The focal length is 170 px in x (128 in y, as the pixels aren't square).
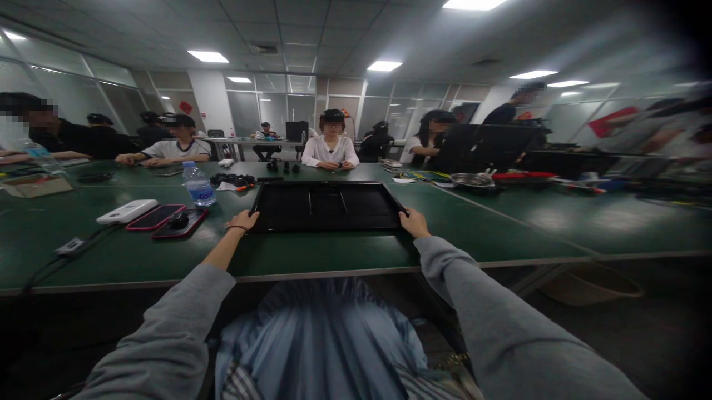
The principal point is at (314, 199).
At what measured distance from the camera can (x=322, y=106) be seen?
5.46m

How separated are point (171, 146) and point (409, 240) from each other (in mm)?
2206

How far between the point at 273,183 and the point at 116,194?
3.309 ft

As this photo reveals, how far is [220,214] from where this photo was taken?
58.6cm

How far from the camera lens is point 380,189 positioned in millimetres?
684

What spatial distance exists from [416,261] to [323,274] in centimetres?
22.9

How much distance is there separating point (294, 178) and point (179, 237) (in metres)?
0.81

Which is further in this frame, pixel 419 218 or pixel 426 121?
pixel 426 121

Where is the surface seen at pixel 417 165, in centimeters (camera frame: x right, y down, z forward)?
(107.6, -47.4, 179.4)

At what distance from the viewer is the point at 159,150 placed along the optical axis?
167.2 cm

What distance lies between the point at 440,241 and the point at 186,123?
2.18m

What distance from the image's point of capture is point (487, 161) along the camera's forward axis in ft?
3.88

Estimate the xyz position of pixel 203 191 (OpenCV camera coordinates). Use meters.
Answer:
(-0.397, -0.036, 0.619)

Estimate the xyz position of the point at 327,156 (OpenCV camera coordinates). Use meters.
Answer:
(0.115, -0.514, 1.555)

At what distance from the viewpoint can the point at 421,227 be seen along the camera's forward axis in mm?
439

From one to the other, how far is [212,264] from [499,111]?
11.733 feet

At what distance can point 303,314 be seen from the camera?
0.45m

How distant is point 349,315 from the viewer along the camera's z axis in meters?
0.45

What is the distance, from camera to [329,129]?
1.29 metres
